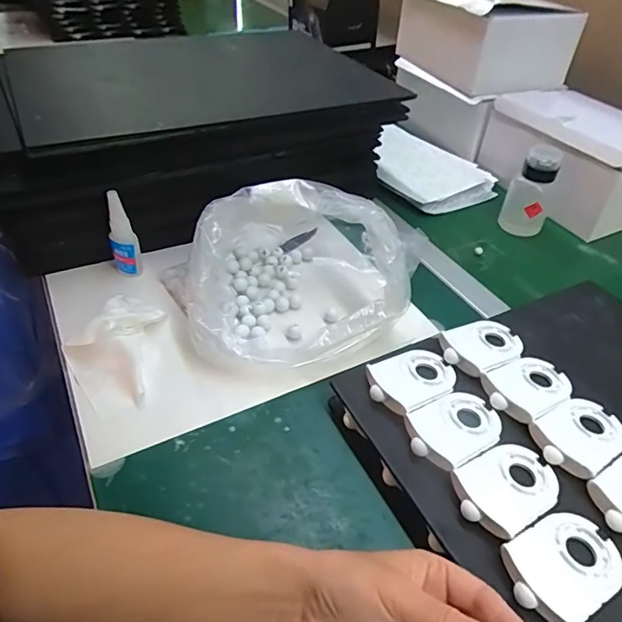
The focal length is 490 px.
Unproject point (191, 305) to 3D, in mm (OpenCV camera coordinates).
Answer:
(-117, -5, 481)

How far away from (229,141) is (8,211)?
0.829 ft

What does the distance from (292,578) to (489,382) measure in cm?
25.3

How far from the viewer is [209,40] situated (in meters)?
0.778

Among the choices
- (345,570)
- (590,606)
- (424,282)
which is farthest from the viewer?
(424,282)

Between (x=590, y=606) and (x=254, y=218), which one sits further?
(x=254, y=218)

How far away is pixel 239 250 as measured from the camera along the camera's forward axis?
2.034 ft

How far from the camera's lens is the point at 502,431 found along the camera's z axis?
0.419m

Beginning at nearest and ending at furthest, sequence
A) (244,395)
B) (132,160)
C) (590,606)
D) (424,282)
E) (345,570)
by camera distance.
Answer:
(345,570), (590,606), (244,395), (132,160), (424,282)

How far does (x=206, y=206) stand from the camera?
19.75 inches

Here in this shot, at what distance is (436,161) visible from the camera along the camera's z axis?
85.0 centimetres

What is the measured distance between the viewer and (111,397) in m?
0.461

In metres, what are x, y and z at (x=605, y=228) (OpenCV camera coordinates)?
(0.426, -0.119, 0.708)

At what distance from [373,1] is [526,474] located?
1142 mm

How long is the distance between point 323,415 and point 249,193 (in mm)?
242

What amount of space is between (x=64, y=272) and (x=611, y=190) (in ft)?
2.334

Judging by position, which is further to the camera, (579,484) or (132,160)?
(132,160)

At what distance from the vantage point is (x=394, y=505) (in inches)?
15.58

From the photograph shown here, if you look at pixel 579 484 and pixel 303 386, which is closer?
pixel 579 484

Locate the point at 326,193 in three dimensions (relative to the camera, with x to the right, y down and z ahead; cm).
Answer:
(1.6, -12.6, 52.4)

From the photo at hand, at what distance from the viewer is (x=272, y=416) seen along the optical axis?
1.513 feet

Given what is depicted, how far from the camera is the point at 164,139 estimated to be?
54.1cm

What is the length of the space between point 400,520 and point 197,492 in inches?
6.50
